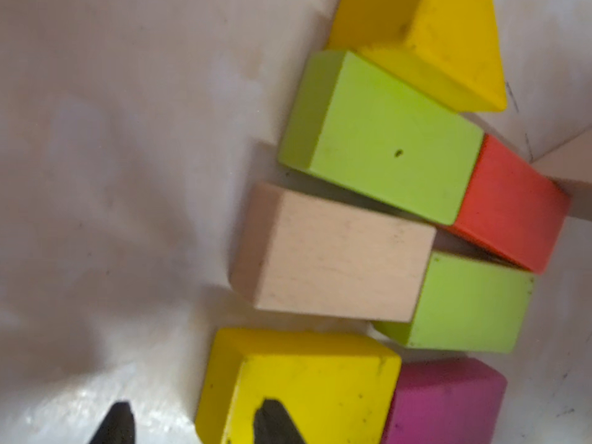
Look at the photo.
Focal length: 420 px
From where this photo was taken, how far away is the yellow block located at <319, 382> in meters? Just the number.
0.13
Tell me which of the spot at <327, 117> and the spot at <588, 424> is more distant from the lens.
spot at <588, 424>
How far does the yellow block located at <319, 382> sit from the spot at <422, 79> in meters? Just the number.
0.08
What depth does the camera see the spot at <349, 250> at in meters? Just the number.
0.12
